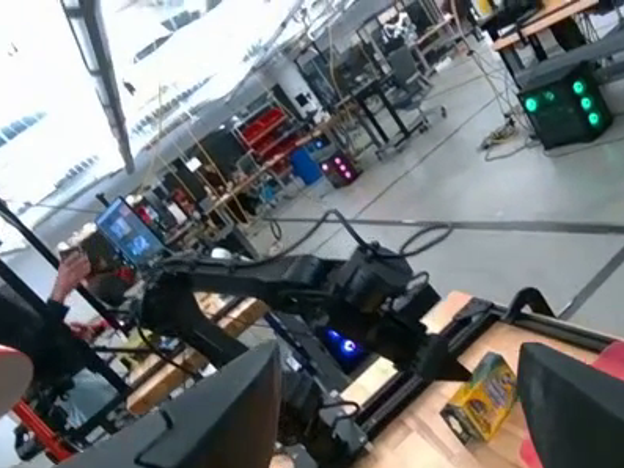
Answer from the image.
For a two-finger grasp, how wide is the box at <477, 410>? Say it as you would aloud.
eight centimetres
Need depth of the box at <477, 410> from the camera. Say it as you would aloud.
sixty-seven centimetres
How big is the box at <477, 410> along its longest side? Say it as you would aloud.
twelve centimetres
